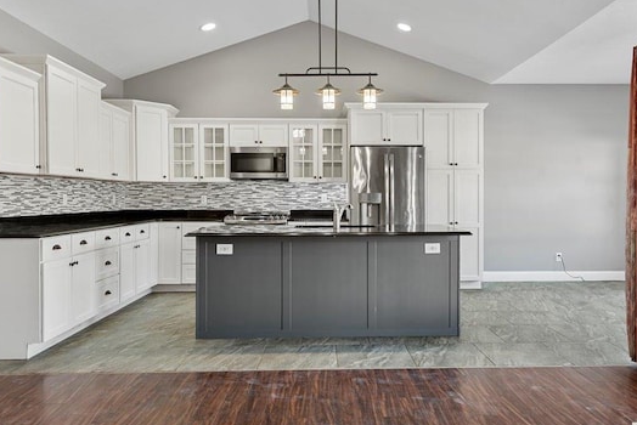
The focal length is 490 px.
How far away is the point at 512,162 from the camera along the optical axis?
6.65m

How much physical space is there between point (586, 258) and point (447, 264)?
12.2 ft

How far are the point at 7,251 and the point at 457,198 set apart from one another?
15.7ft

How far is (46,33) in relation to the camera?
192 inches

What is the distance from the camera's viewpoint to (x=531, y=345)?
3.89 m

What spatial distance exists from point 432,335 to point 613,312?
226 centimetres

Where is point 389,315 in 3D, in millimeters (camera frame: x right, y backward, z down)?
(588, -4007, 843)

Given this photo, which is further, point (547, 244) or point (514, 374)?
point (547, 244)

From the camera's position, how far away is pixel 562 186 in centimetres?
664

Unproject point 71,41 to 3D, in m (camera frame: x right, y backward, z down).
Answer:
(-2.62, -5.23, -1.81)

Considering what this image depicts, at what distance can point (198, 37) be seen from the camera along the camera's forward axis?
6.20 m

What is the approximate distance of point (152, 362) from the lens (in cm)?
365

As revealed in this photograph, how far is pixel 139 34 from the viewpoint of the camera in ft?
18.4

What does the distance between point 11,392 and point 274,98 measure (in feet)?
15.6

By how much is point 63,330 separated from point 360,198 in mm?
3420

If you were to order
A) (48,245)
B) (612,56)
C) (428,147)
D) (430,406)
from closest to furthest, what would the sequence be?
(430,406) < (48,245) < (612,56) < (428,147)

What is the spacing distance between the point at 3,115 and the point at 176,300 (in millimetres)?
2874

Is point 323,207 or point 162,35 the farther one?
point 323,207

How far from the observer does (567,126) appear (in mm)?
6600

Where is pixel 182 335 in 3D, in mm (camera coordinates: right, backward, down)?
(-1172, -4323, 1068)

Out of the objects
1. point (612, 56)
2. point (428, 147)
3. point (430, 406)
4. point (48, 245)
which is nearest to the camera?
point (430, 406)

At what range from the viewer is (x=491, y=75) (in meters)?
6.26

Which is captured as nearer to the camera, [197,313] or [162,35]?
[197,313]
